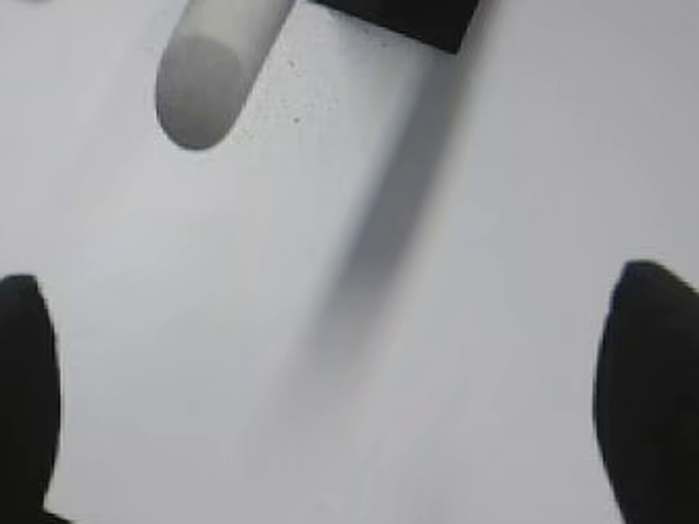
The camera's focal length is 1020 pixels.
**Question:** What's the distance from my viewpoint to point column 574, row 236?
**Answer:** 33.5 cm

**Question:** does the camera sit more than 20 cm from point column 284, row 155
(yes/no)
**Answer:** yes

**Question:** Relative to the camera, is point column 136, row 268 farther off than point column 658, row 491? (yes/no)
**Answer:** yes

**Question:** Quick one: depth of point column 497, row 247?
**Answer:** 33.5 cm

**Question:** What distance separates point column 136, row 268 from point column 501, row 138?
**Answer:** 12.8 cm

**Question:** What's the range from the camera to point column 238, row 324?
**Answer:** 33.3 cm

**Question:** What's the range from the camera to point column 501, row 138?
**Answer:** 33.9 cm

